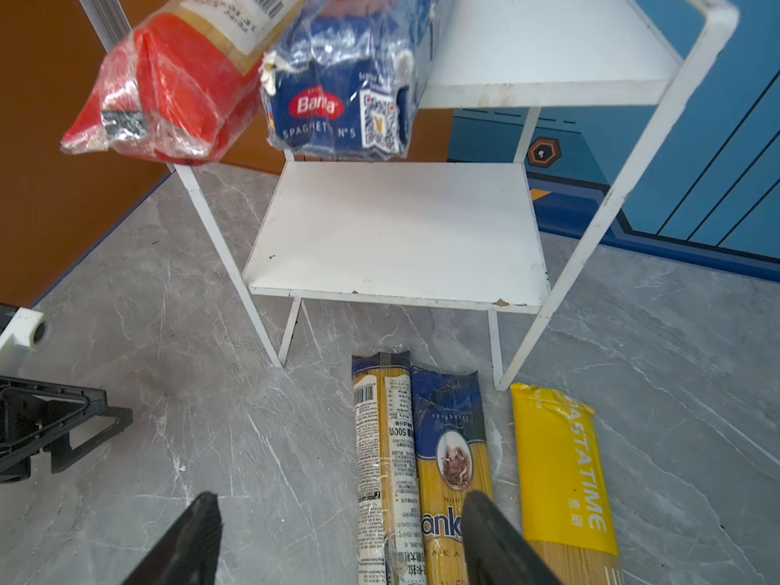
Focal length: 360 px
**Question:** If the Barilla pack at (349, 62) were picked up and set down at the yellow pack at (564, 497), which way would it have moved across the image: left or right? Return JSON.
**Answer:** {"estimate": "right"}

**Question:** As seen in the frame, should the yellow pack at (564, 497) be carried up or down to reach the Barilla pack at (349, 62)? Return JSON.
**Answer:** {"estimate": "up"}

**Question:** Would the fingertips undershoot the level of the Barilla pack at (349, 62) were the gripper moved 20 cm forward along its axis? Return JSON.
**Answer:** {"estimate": false}

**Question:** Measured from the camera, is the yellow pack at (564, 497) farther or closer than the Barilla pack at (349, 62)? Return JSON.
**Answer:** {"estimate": "farther"}

